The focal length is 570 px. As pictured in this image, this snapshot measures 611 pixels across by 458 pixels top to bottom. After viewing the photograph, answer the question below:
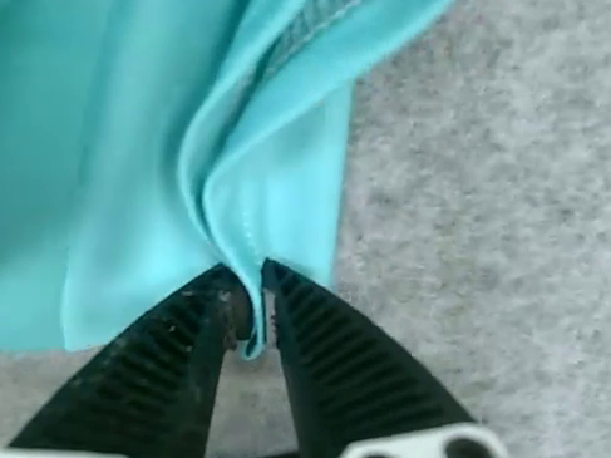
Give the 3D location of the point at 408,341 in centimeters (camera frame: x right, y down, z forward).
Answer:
(2.6, 2.9, 14.8)

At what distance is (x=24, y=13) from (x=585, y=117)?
113 millimetres

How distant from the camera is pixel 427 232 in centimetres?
13.4

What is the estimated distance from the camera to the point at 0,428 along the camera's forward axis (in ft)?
0.46

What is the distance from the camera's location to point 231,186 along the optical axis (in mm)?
114

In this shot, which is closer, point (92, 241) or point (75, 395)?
point (75, 395)

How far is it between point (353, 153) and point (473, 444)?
6.2 centimetres

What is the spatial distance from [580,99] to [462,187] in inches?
1.18

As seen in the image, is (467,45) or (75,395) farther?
(467,45)

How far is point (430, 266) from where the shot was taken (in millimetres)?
139

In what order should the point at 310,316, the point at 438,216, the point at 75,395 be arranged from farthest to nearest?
1. the point at 438,216
2. the point at 310,316
3. the point at 75,395

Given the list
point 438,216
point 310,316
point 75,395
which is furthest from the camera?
point 438,216

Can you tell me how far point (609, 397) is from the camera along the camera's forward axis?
169 mm

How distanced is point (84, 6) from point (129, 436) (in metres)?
0.07

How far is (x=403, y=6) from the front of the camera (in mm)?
101

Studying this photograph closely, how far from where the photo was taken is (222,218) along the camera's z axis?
11.6 cm

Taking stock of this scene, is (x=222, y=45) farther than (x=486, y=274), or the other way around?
(x=486, y=274)

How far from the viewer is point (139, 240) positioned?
117 mm

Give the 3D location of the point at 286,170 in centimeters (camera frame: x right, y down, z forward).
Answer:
(-0.4, -1.2, 11.5)

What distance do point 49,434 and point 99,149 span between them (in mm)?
52

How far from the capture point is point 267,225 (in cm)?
12.0

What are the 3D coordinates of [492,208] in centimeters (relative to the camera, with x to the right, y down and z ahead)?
(4.3, -0.5, 13.4)
